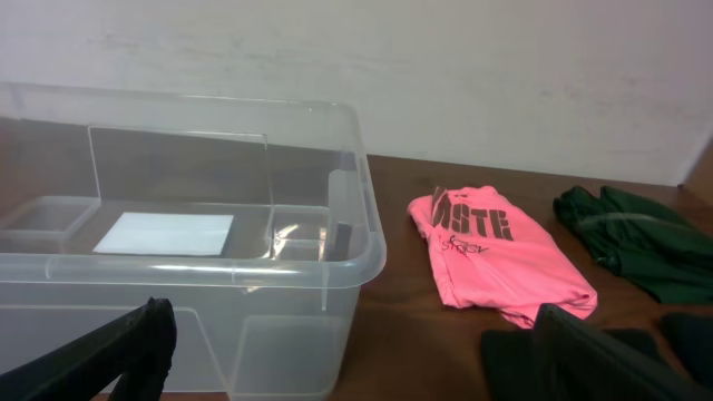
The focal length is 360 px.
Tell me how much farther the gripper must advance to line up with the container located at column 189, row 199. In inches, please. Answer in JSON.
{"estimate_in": 12.5}
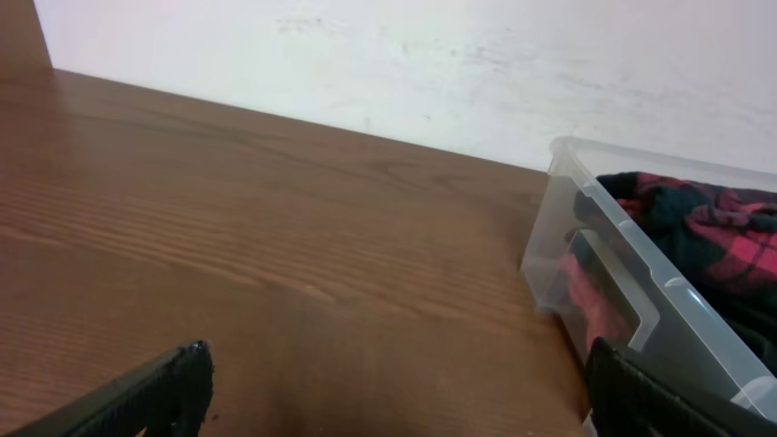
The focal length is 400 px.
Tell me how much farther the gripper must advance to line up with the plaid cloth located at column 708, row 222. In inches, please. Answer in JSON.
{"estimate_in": 5.4}
